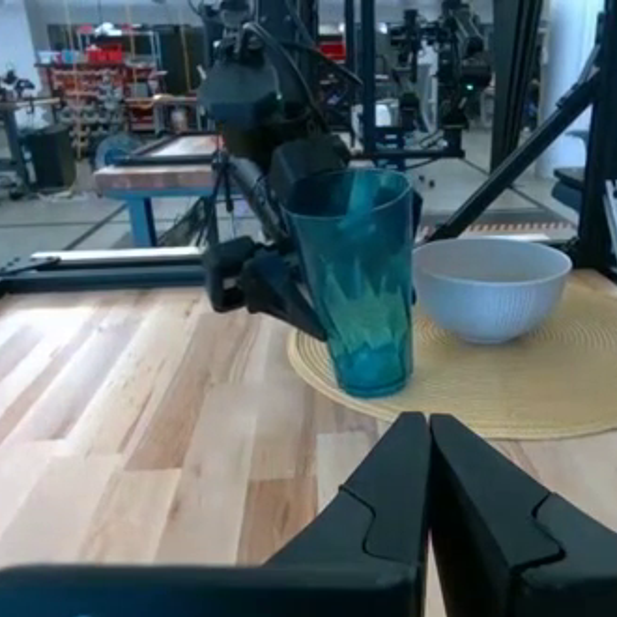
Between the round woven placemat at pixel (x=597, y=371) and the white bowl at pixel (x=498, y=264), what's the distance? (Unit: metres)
0.166m.
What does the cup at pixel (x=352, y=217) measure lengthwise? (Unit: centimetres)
17.4cm.
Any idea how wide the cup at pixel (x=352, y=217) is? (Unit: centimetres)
7.4cm.
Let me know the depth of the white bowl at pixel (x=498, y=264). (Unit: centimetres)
63.5cm.
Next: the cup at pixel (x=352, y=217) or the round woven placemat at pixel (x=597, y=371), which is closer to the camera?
The cup.
